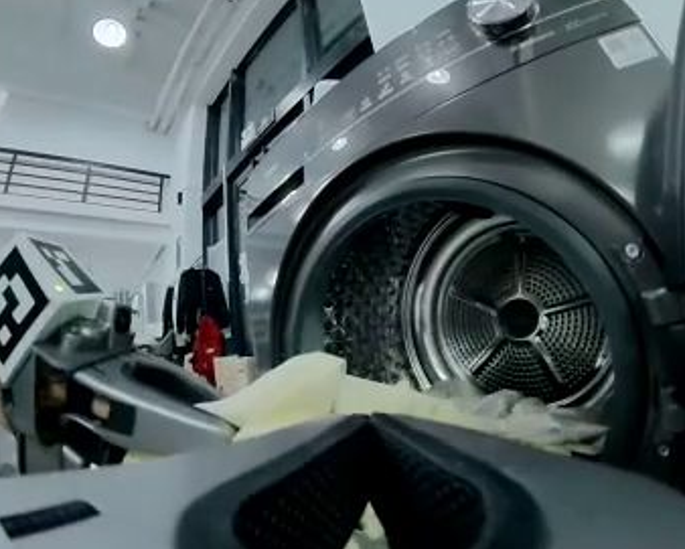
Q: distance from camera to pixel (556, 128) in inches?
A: 7.1
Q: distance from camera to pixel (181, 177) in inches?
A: 173.7
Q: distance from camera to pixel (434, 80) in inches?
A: 10.0
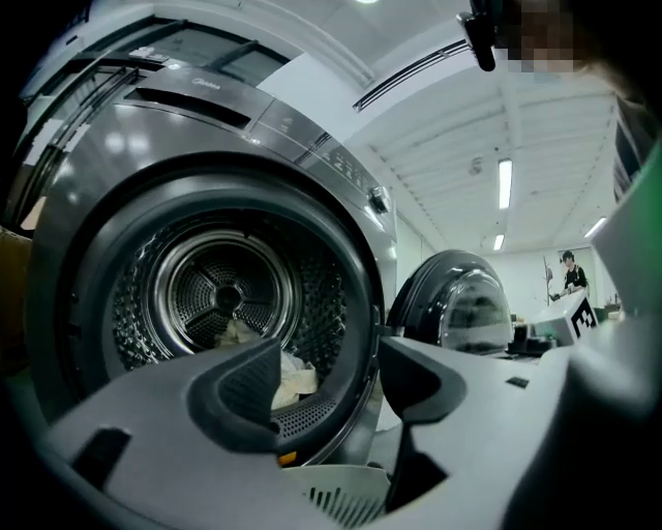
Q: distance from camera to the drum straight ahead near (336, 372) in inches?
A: 11.6
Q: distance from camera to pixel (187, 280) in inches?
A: 16.5
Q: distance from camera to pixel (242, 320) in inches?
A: 21.0
